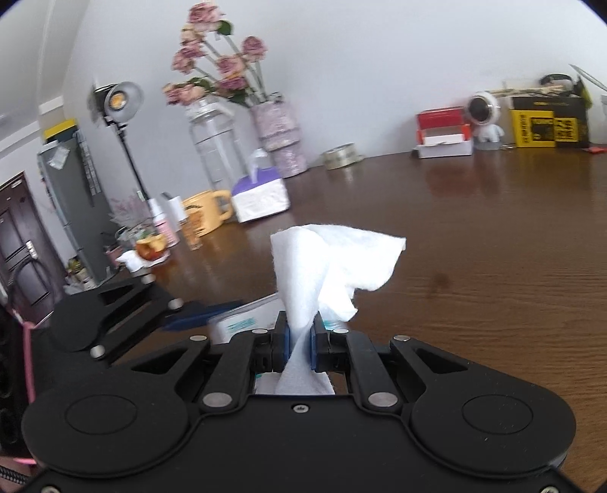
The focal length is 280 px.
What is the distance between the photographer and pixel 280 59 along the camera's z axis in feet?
2.266

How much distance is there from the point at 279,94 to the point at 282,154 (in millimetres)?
176

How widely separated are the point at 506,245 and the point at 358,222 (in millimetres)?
199

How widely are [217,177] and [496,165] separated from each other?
0.597 metres

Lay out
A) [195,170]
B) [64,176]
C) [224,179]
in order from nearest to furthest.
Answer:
1. [224,179]
2. [195,170]
3. [64,176]

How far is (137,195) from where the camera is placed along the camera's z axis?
66.59 inches

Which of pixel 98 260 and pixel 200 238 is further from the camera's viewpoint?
pixel 98 260

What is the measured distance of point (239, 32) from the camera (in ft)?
2.267

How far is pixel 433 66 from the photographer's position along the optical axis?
0.502 metres

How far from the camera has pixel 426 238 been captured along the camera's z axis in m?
0.274

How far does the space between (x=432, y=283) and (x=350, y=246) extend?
108mm

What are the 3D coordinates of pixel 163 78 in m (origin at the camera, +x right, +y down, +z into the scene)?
(-0.626, -0.776, 1.012)

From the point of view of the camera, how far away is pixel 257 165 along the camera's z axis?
1.659 ft

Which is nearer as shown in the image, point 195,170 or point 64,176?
point 195,170

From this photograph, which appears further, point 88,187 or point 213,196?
point 88,187

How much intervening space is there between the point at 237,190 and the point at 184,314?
1.236 ft

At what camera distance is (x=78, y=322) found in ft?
0.444

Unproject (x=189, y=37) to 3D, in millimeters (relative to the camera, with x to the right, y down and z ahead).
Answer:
(-298, -568, 560)

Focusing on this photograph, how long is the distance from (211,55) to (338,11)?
1.324ft

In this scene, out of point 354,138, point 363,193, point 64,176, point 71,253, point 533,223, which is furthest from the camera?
point 71,253

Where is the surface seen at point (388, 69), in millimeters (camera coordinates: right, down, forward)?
(217, -438, 567)

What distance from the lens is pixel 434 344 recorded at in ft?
0.520

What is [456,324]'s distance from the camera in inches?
6.50
